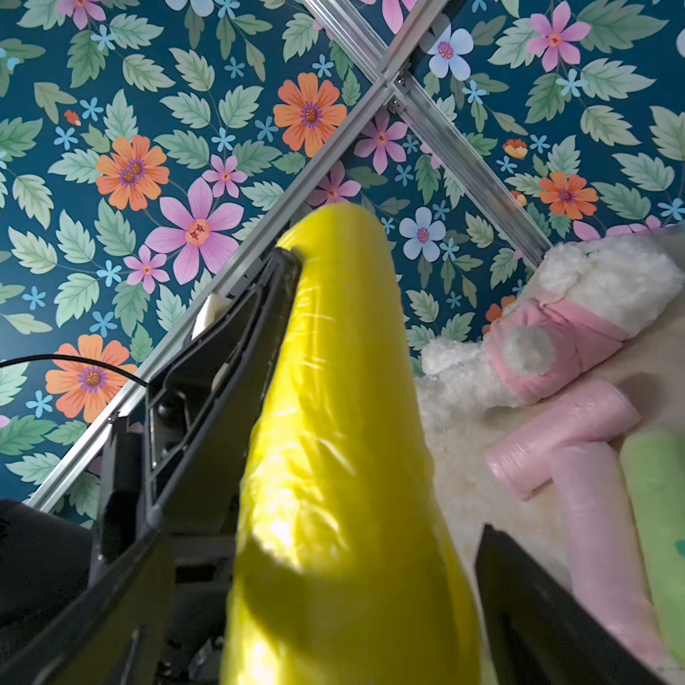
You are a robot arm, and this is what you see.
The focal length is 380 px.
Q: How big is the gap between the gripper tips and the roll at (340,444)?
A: approx. 3.1 centimeters
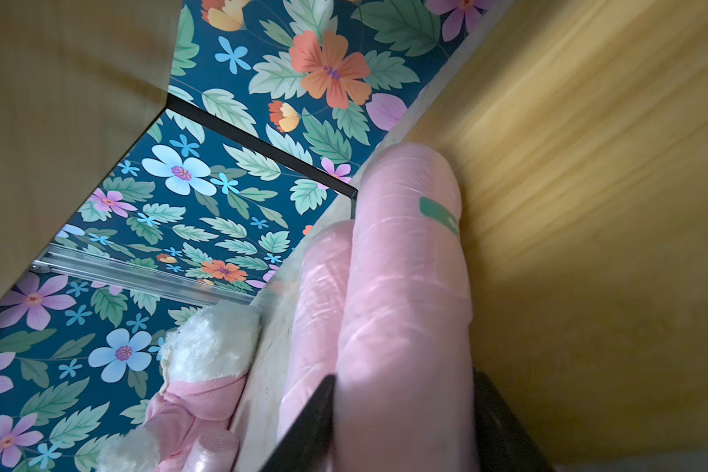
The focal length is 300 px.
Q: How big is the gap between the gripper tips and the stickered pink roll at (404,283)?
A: approx. 3.2 centimeters
